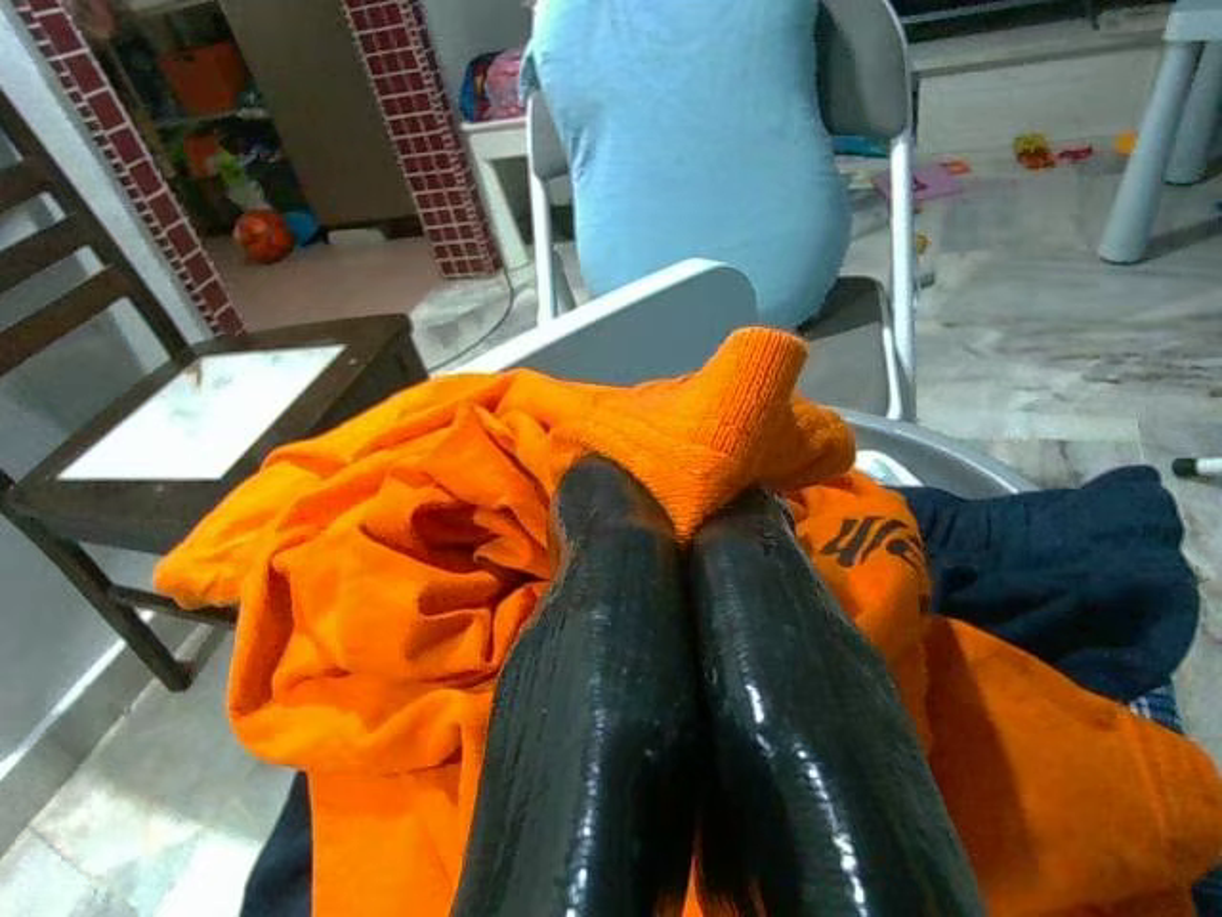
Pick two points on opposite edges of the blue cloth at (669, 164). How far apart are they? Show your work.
Real size ~ 27.5 cm
Edge pixels: (571, 164), (833, 164)
Size in pixels = 833 - 571 = 262 px
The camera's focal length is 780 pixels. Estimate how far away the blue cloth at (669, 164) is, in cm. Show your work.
Distance = focal length * real size / size in pixels = 780 * 27.5 / 262 = 81.9 cm
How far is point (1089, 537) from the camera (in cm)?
31.1
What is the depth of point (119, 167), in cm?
113.5
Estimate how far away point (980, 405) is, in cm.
131.1
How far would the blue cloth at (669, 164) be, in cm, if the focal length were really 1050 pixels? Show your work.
Distance = focal length * real size / size in pixels = 1050 * 27.5 / 262 = 110.2 cm
